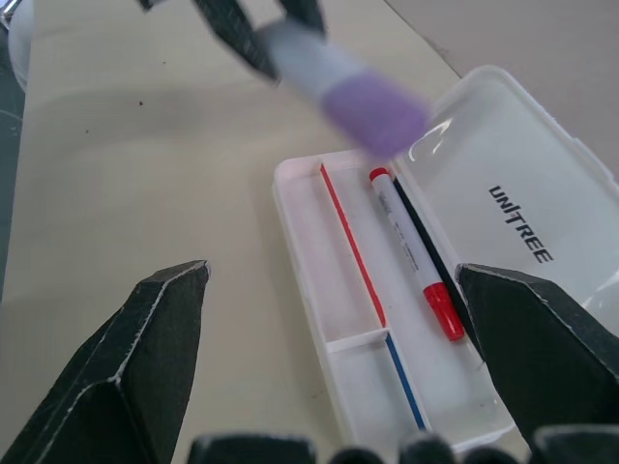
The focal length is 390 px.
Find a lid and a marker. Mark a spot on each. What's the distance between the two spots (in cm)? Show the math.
Lid: at (508, 192), depth ~ 21.5 cm
Marker: at (435, 289), depth ~ 22.3 cm
Gap in the image plane ~ 6.8 cm
Depth gap = 22.3 - 21.5 = 0.8 cm
Total distance = sqrt(gap in the image plane**2 + depth gap**2) = sqrt(6.8**2 + 0.8**2) = 6.8 cm
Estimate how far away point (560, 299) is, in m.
0.071
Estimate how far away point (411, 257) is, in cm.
24.2
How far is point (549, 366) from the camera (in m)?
0.068
